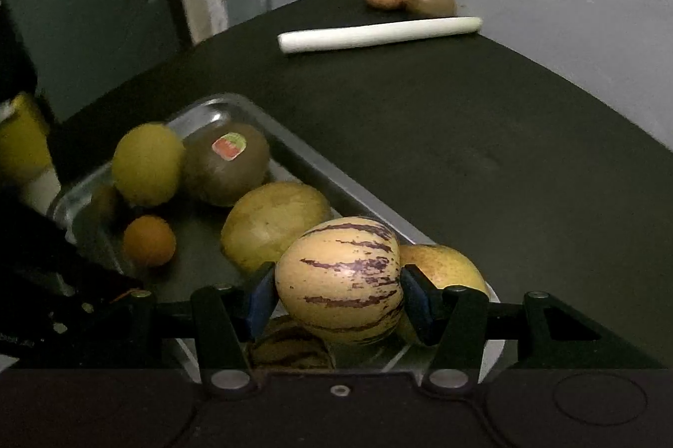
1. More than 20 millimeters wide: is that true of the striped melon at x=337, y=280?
yes
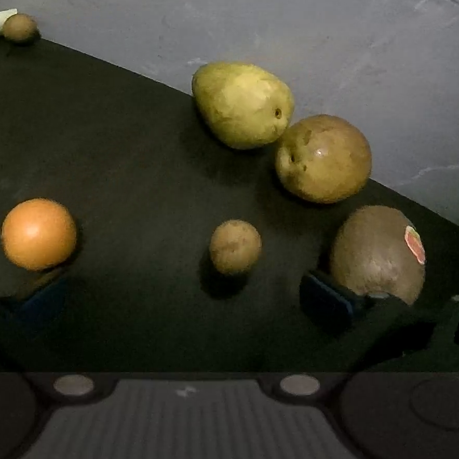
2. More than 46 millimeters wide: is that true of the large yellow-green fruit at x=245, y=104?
yes
